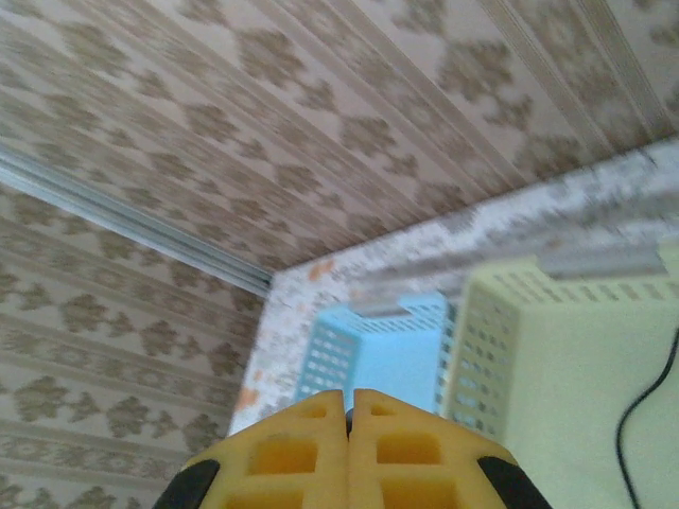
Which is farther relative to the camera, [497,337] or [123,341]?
[123,341]

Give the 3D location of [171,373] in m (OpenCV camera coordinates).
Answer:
(-0.319, 0.223, 0.768)

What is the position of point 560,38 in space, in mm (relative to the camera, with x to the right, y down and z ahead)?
(174, -171, 326)

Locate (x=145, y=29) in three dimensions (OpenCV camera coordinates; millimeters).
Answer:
(-191, -219, 398)

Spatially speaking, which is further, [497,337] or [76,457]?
[76,457]

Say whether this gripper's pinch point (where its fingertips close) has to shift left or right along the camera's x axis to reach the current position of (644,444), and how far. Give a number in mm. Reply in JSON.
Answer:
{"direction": "right", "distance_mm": 213}

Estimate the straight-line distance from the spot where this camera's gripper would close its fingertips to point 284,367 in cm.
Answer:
62.0

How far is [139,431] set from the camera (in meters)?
0.71

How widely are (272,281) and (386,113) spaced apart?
19.96 inches

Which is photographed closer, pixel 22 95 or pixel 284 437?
pixel 284 437

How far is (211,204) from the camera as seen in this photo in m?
0.69

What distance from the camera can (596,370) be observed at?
33.3 centimetres

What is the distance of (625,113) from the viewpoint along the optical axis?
374mm

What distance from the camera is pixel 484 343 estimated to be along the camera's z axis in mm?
367

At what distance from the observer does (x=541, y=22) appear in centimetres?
31.8

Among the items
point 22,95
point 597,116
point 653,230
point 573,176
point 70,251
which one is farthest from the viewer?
point 70,251

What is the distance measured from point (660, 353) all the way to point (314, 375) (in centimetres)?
34.8

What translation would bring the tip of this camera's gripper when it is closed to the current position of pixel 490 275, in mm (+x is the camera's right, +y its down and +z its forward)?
(128, -17, 268)

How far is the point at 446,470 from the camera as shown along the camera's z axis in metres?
0.06

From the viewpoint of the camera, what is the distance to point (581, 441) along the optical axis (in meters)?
0.32

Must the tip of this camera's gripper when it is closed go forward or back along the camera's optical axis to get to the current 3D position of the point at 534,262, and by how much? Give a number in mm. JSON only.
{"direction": "forward", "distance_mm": 233}

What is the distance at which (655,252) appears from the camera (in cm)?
26.3

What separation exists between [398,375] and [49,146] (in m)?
0.61

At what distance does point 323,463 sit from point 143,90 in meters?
0.52

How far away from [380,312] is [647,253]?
258 mm

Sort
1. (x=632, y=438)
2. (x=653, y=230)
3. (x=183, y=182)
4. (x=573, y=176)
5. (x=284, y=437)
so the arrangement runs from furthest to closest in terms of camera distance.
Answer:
(x=183, y=182)
(x=573, y=176)
(x=653, y=230)
(x=632, y=438)
(x=284, y=437)

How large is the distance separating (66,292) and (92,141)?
0.879 feet
